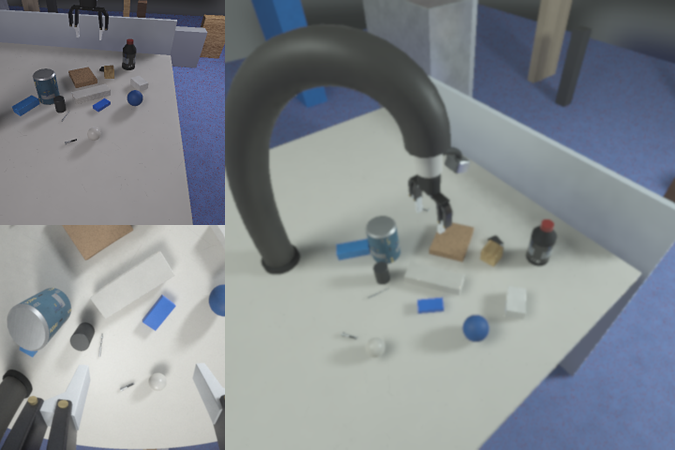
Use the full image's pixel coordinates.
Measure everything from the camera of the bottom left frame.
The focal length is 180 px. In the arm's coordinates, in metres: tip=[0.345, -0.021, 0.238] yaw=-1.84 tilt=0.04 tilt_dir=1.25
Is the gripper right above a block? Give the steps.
Block: pixel (132, 285)
Spot straight below the gripper: (137, 293)
Gap right in the image: about -0.008 m
Gap up in the image: about 0.013 m
Image right, in the arm's axes = (cos(yaw), sin(yaw)) = (cos(-1.84), sin(-1.84)) = (-0.266, -0.964)
Image up, in the arm's axes = (-sin(yaw), cos(yaw)) = (0.964, -0.266)
Move = gap right * image right + gap up * image up = -0.008 * (-0.266, -0.964) + 0.013 * (0.964, -0.266) = (0.015, 0.004) m
New position = tip + move = (0.345, -0.021) + (0.015, 0.004) = (0.360, -0.017) m
Length of the move = sqrt(0.015^2 + 0.004^2) = 0.016 m
Lined up (within 0.02 m)? 0.016 < 0.02, so yes
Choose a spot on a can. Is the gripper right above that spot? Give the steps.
Can: pixel (38, 318)
Spot straight below the gripper: (137, 293)
Gap right in the image: about -0.131 m
Gap up in the image: about -0.014 m
Image right, in the arm's axes = (cos(yaw), sin(yaw)) = (cos(-1.84), sin(-1.84)) = (-0.266, -0.964)
Image up, in the arm's axes = (-sin(yaw), cos(yaw)) = (0.964, -0.266)
Move = gap right * image right + gap up * image up = -0.131 * (-0.266, -0.964) + (-0.014) * (0.964, -0.266) = (0.021, 0.130) m
New position = tip + move = (0.345, -0.021) + (0.021, 0.130) = (0.366, 0.109) m
Length of the move = sqrt(0.021^2 + 0.130^2) = 0.132 m
Lined up (within 0.02 m)? 0.132 >= 0.02, so no
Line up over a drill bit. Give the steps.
Drill bit: pixel (100, 345)
Spot straight below the gripper: (137, 293)
Gap right in the image: about -0.069 m
Gap up in the image: about -0.112 m
Image right, in the arm's axes = (cos(yaw), sin(yaw)) = (cos(-1.84), sin(-1.84)) = (-0.266, -0.964)
Image up, in the arm's axes = (-sin(yaw), cos(yaw)) = (0.964, -0.266)
Move = gap right * image right + gap up * image up = -0.069 * (-0.266, -0.964) + (-0.112) * (0.964, -0.266) = (-0.090, 0.096) m
New position = tip + move = (0.345, -0.021) + (-0.090, 0.096) = (0.255, 0.075) m
Length of the move = sqrt((-0.090)^2 + 0.096^2) = 0.132 m
Lined up before the move (within 0.02 m)? 0.132 >= 0.02, so no
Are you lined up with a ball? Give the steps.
Ball: pixel (224, 300)
Spot straight below the gripper: (137, 293)
Gap right in the image: about 0.140 m
Gap up in the image: about 0.000 m
Image right, in the arm's axes = (cos(yaw), sin(yaw)) = (cos(-1.84), sin(-1.84)) = (-0.266, -0.964)
Image up, in the arm's axes = (-sin(yaw), cos(yaw)) = (0.964, -0.266)
Move = gap right * image right + gap up * image up = 0.140 * (-0.266, -0.964) + 0.000 * (0.964, -0.266) = (-0.037, -0.135) m
New position = tip + move = (0.345, -0.021) + (-0.037, -0.135) = (0.308, -0.156) m
Length of the move = sqrt((-0.037)^2 + (-0.135)^2) = 0.140 m
Lined up (within 0.02 m)? 0.140 >= 0.02, so no
